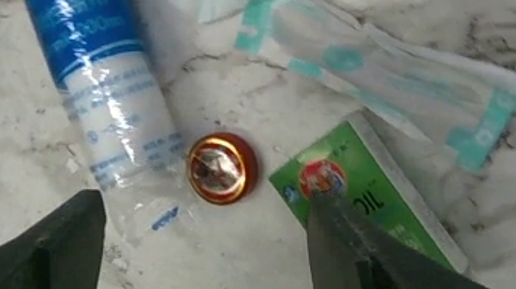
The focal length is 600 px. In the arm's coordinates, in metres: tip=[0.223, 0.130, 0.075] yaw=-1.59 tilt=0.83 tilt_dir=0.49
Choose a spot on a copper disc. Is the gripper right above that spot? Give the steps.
Copper disc: at (221, 170)
Where the gripper would land: (275, 162)
Offset right in the image: about -0.026 m
Offset up in the image: about -0.008 m
Image right, in the arm's axes = (cos(yaw), sin(yaw)) = (cos(-1.59), sin(-1.59)) = (-0.019, -1.000)
Image up, in the arm's axes = (-sin(yaw), cos(yaw)) = (1.000, -0.019)
Move = offset right * image right + offset up * image up = -0.026 * (-0.019, -1.000) + (-0.008) * (1.000, -0.019) = (-0.008, 0.026) m
New position = tip + move = (0.223, 0.130) + (-0.008, 0.026) = (0.215, 0.156) m
Distance to move = sqrt((-0.008)^2 + 0.026^2) = 0.027 m
Lined up (within 0.02 m)? 0.027 >= 0.02, so no
